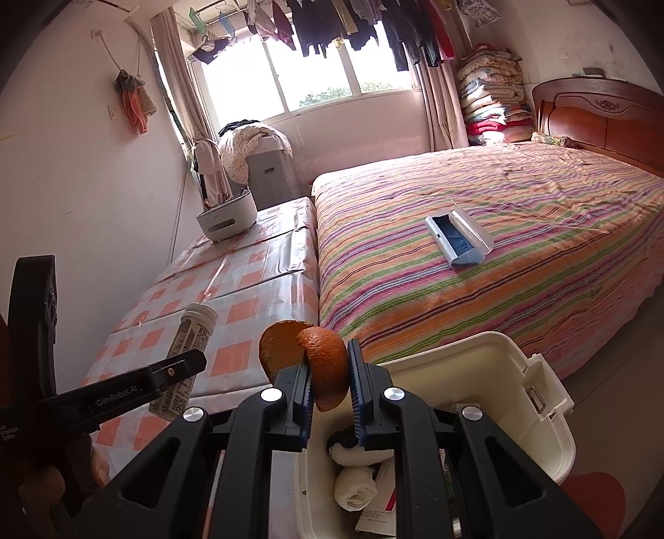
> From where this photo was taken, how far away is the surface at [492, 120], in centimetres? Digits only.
164.6
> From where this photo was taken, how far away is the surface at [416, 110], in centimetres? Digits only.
224.3
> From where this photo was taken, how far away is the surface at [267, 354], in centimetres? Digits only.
12.0
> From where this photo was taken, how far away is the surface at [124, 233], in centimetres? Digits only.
79.2
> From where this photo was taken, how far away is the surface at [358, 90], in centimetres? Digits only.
216.3
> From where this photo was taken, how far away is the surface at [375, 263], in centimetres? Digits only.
39.7
